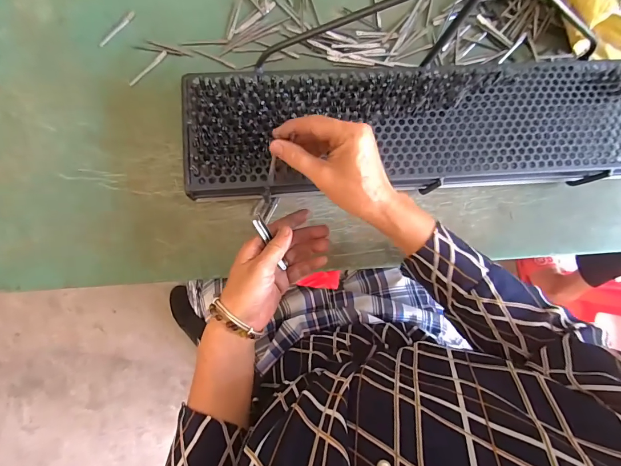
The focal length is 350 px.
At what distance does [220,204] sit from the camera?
1.515ft

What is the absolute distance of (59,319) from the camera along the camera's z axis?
0.975m

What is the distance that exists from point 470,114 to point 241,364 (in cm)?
39.9

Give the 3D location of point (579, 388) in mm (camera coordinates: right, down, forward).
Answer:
(194, 112, 262)

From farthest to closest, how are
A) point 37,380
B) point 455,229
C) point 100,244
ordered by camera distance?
point 37,380 → point 455,229 → point 100,244

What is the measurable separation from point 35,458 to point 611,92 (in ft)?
4.974

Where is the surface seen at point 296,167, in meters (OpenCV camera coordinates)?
(-0.014, -0.062, 0.327)

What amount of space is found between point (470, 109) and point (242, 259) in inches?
13.24

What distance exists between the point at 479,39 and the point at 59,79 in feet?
1.953

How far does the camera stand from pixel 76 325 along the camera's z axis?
0.986 meters

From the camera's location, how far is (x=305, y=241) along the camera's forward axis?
0.401 metres

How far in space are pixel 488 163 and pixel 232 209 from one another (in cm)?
32.9

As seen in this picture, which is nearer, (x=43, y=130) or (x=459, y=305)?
(x=459, y=305)

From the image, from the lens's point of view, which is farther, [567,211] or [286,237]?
[567,211]

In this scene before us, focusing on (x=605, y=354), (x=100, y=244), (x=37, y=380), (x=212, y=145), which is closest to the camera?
(x=605, y=354)

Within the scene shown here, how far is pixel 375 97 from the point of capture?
42.3 centimetres

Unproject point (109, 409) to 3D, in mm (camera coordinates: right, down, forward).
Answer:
(-602, 526, 1021)

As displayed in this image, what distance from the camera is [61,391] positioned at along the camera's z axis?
968mm

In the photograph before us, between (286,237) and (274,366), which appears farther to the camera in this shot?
(274,366)

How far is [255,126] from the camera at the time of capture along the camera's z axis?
39.9cm

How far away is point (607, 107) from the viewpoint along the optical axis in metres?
0.465

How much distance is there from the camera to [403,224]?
0.325 meters

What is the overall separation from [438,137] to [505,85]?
0.111 metres
